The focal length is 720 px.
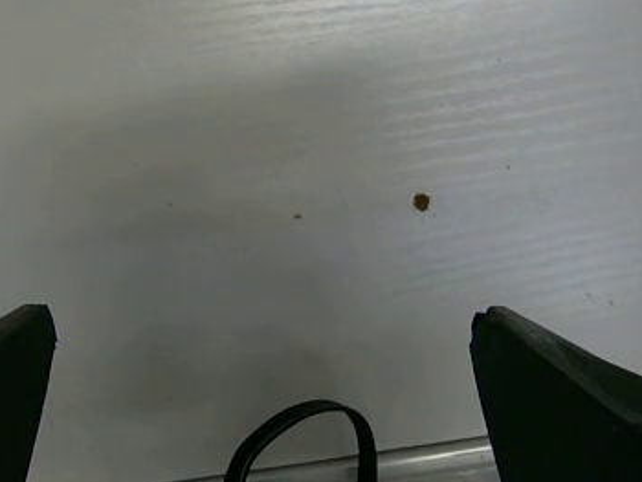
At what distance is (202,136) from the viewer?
0.231 meters

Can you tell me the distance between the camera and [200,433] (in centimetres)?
25.7

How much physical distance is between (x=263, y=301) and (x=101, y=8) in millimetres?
109

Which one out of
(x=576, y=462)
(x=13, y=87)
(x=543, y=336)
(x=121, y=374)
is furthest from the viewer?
(x=121, y=374)

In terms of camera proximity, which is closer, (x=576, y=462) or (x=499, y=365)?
(x=576, y=462)

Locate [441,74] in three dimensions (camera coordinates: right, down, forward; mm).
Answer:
(37, -52, 225)

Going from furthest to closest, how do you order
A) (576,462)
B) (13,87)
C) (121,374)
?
(121,374) > (13,87) > (576,462)

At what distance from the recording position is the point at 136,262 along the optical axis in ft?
0.793

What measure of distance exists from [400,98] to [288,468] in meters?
0.135

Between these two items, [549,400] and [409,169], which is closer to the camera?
[549,400]

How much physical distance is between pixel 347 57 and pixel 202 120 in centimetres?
5.0

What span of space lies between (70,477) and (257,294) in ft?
0.330

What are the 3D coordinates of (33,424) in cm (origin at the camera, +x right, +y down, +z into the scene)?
(-5.4, 3.5, 13.4)

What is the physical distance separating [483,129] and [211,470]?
152 millimetres

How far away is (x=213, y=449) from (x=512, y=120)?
0.500ft

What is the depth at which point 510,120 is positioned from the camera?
9.00 inches

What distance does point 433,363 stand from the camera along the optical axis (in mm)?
249

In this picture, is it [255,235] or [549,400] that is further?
[255,235]

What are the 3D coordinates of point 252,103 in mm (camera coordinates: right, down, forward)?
(-22, -44, 228)

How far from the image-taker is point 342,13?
22.1 cm

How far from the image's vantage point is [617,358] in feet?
0.814

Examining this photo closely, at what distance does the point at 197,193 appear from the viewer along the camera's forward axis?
23.5cm

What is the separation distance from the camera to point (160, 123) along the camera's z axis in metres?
0.230
